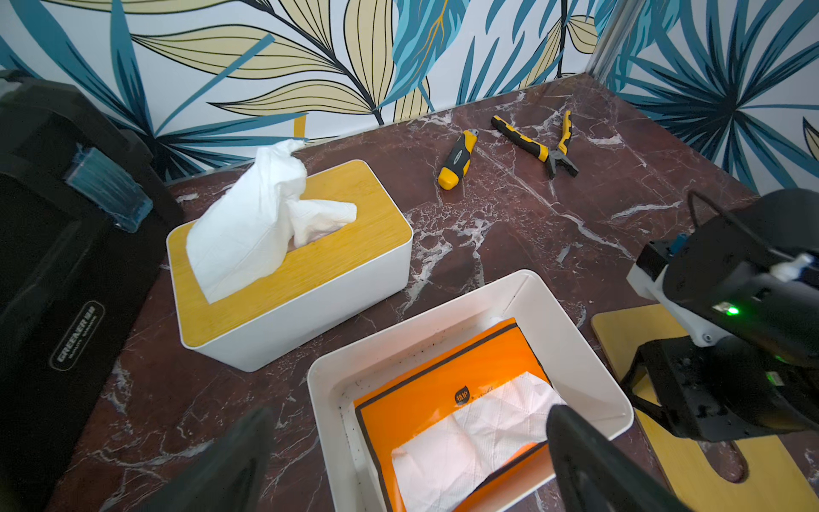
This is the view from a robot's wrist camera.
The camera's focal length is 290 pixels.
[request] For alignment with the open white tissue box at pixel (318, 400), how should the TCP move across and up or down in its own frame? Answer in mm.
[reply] 69 millimeters to the left / 104 millimeters down.
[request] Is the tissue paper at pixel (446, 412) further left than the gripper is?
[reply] No.
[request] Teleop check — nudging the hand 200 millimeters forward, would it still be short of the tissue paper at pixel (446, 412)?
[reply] No.
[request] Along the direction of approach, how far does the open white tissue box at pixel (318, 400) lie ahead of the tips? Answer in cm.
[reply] 8.7 centimeters.
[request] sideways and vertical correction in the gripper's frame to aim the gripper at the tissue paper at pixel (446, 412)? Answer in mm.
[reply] 28 millimeters to the right / 106 millimeters down.
